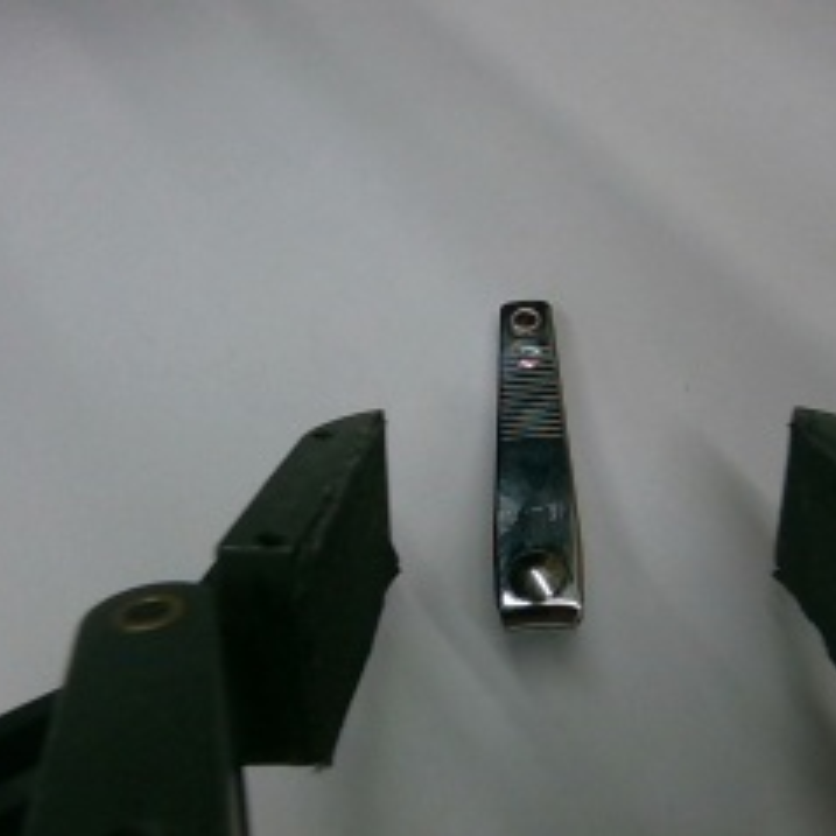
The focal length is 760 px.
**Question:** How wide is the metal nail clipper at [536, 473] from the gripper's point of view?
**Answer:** 0.010m.

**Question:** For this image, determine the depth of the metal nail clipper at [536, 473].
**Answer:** 0.111m.

